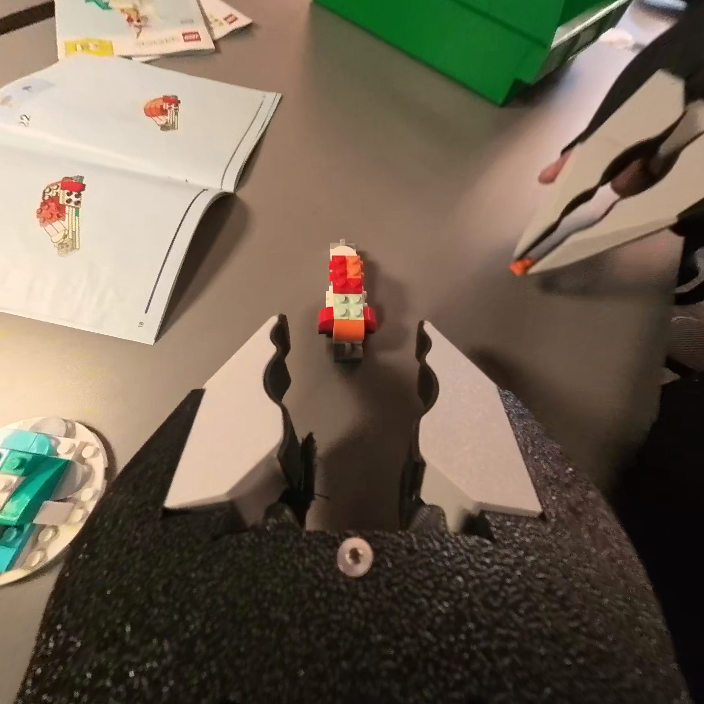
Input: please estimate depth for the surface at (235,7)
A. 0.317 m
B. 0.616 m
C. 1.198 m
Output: A. 0.317 m
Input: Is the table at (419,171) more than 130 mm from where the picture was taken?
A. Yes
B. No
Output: A. Yes
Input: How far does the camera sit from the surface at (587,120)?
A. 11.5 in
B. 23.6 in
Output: A. 11.5 in
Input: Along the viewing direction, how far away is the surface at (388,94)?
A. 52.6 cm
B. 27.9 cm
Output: B. 27.9 cm
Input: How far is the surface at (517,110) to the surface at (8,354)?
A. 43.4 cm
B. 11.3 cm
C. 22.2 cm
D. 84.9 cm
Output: A. 43.4 cm
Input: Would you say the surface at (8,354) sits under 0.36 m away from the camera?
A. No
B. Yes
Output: B. Yes
